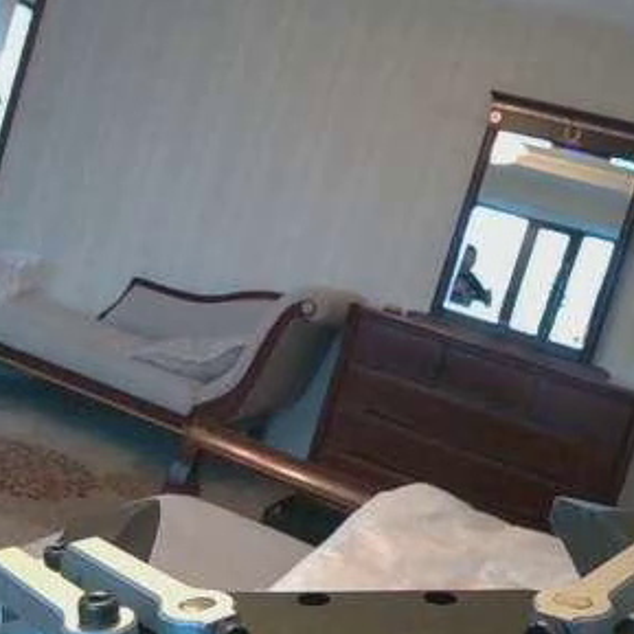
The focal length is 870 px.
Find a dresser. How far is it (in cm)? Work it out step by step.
Position in the image: (492, 422)
Opposite edges: (331, 386), (625, 467)
Size in pixels = √((625 - 331)² + (467 - 386)²) = 305 px
Real size ≈ 148.8 cm
Depth = focal length · real size / size in pixels = 870 · 148.8 / 305 = 424.4 cm
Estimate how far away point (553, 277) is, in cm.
477.5
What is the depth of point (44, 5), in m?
5.580
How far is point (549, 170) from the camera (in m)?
4.771
